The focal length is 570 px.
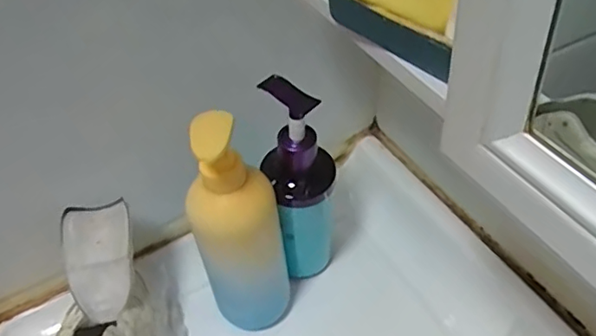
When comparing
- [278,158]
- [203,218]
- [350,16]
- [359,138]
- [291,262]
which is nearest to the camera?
[350,16]

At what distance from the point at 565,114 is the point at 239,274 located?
34.9 cm

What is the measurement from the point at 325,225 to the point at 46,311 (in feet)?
0.948

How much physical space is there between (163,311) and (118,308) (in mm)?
49

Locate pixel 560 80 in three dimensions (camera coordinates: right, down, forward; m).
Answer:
(0.361, -0.121, 0.787)

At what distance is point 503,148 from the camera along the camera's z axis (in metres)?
0.281

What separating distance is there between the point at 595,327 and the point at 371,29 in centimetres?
31.9

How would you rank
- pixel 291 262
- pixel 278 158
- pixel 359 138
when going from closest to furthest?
pixel 278 158, pixel 291 262, pixel 359 138

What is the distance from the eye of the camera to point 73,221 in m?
0.521

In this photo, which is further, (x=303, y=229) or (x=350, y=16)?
(x=303, y=229)

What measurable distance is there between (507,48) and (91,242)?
15.65 inches

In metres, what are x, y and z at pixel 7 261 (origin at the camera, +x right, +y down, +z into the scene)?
(-0.272, 0.087, 0.537)

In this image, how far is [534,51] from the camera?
0.777ft

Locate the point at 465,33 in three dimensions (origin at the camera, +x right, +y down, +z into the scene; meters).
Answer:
(0.078, -0.063, 0.268)

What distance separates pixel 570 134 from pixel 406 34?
0.931ft

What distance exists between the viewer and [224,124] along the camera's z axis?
16.51 inches

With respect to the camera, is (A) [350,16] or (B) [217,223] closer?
(A) [350,16]

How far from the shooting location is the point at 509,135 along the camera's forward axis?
27.3cm

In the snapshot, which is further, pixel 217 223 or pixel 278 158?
pixel 278 158

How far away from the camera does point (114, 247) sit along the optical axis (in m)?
0.511

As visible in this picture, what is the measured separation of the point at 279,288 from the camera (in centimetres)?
55.4

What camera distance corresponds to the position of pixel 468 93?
28.3 cm

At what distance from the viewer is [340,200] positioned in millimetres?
665
